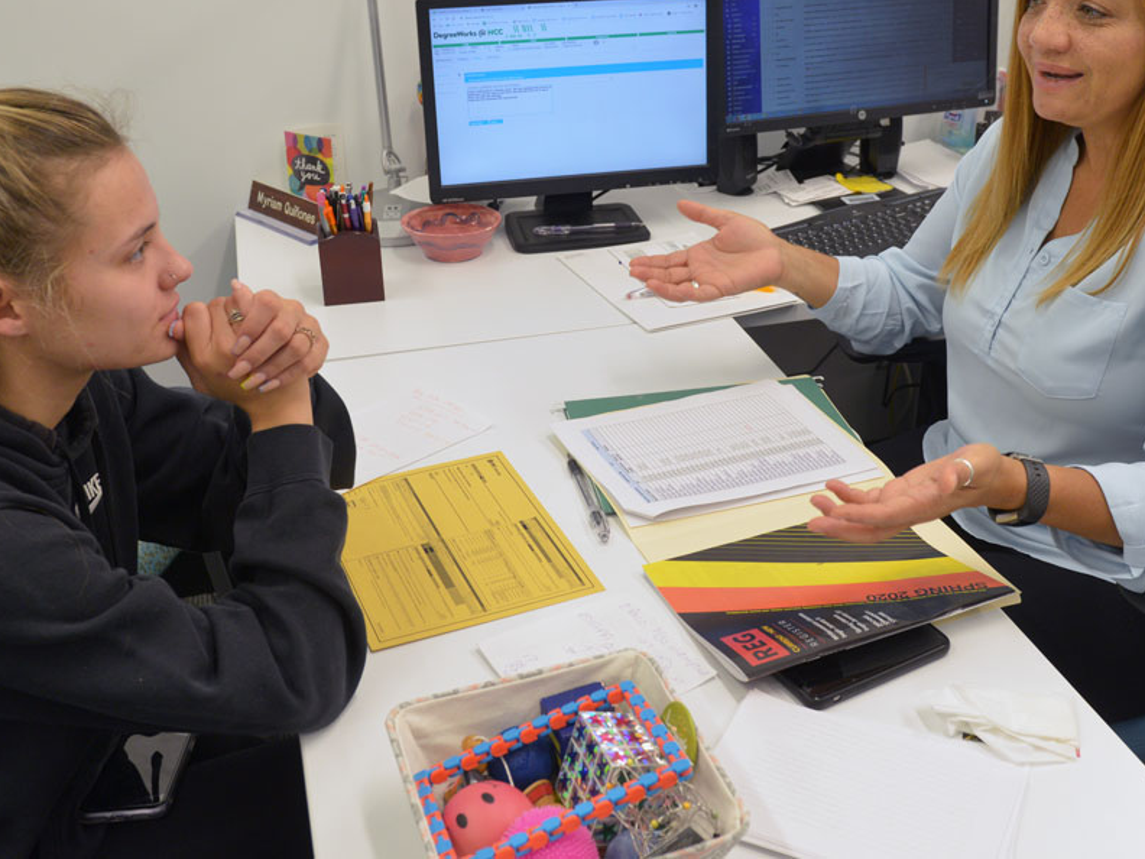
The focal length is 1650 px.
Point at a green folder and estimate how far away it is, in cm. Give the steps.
Pixel: (678, 394)
Edges: (568, 418), (827, 396)
Span in pixels = √((827 - 568)² + (418 - 396)²) = 260 px
Physical span ≈ 28.6 cm
Distance from the camera = focal length · physical span / span in pixels = 1650 · 28.6 / 260 = 181.5 cm
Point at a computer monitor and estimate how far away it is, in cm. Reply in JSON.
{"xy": [847, 36], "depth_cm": 244.1}
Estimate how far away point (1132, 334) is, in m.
1.64
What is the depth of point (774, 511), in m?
1.63
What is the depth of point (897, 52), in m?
2.48
